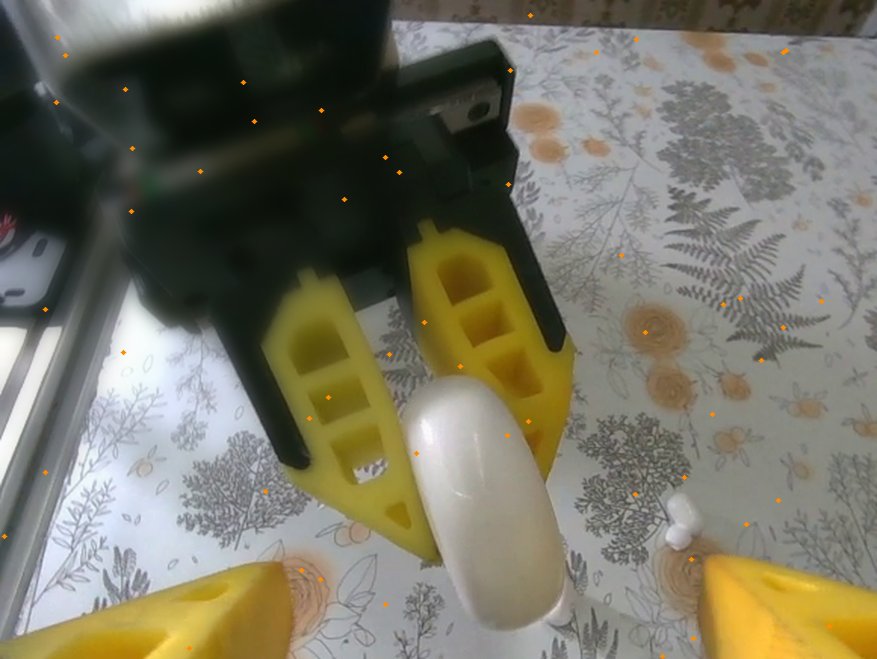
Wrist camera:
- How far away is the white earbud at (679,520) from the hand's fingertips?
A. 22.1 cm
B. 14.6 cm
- A.
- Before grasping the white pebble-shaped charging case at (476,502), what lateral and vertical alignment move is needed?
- Left by 0.3 cm and up by 1.1 cm
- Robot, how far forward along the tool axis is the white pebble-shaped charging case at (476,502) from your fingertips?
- 0.8 cm
